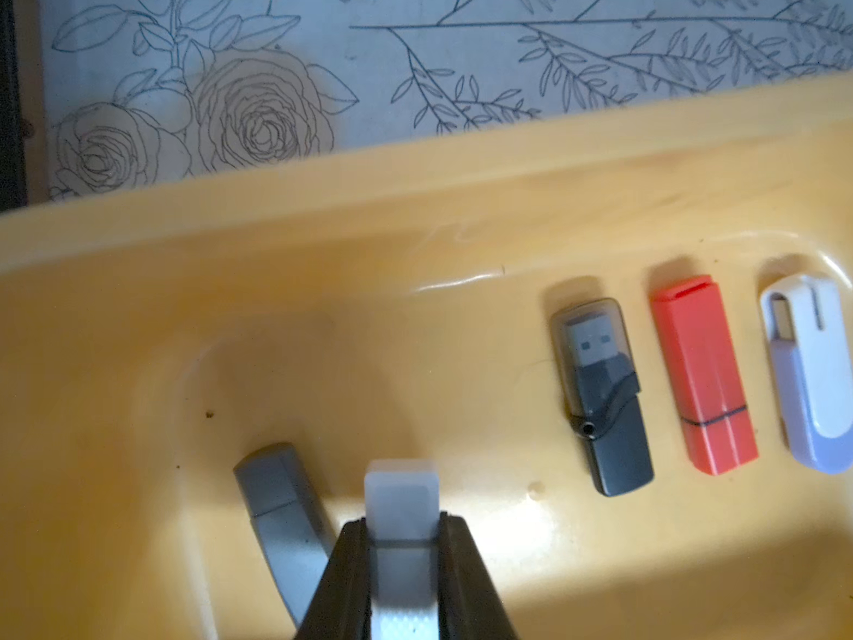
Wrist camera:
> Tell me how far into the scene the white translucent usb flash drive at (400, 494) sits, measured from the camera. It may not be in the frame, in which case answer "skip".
Roughly 8.7 cm.
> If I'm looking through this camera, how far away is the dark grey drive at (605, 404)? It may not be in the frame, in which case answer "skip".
Roughly 10.4 cm.
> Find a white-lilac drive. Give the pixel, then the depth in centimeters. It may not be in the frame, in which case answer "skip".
(812, 370), 10.5 cm
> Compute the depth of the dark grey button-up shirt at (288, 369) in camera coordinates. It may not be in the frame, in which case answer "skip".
skip
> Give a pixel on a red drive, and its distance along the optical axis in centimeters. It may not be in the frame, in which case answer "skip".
(702, 377), 10.4 cm
